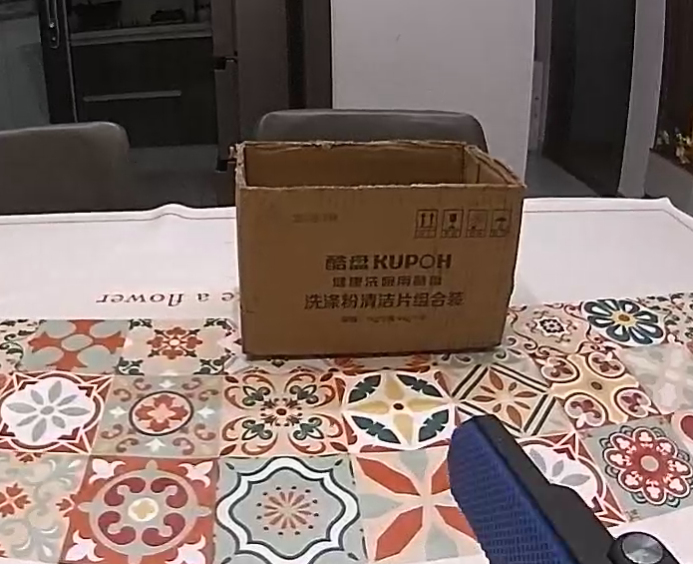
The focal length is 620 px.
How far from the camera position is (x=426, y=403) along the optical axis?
479 mm

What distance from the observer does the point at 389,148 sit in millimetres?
594

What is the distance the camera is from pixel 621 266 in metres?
0.714

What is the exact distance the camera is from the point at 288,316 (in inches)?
19.62

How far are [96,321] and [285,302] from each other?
0.654 feet

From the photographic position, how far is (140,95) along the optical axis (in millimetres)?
3298

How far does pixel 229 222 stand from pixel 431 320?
36.9cm

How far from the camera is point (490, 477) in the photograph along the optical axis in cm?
10.4

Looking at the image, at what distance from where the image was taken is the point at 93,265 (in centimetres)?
65.8

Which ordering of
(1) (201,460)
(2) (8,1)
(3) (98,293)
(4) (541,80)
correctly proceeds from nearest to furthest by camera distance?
1. (1) (201,460)
2. (3) (98,293)
3. (2) (8,1)
4. (4) (541,80)

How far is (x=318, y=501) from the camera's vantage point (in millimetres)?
381

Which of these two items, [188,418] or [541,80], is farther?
[541,80]

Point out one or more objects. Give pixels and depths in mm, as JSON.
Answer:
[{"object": "patterned tablecloth", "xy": [104, 466], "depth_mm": 388}, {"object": "open brown cardboard box", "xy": [378, 257], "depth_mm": 483}]

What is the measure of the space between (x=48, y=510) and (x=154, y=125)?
3.355 meters

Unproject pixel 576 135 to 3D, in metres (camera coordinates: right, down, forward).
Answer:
(1.471, -0.865, 3.569)

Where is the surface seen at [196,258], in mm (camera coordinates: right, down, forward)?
(-171, -27, 689)

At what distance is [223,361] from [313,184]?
198 millimetres

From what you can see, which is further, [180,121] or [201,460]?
[180,121]
